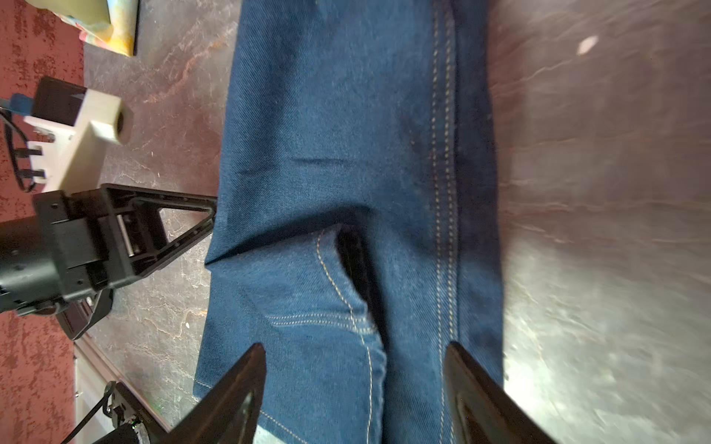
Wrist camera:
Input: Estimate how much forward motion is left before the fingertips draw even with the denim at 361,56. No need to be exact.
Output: About 102 millimeters.
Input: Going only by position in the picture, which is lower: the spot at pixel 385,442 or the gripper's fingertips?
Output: The spot at pixel 385,442.
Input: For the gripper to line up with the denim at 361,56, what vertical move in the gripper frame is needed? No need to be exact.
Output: 101 millimeters up.
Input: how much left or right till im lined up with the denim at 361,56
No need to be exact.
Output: 5 millimeters right.
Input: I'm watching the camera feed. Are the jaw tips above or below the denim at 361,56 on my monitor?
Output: Below.
